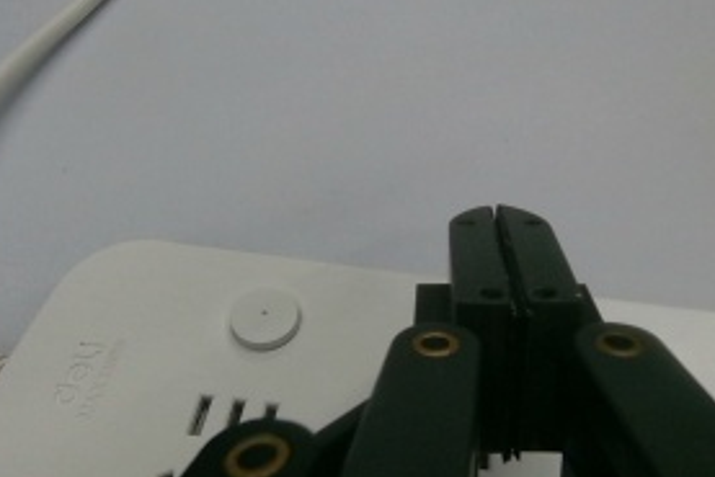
> Could a parallel gripper set to 34 millimeters close around the round button located at (267,308)? Answer yes or no.
yes
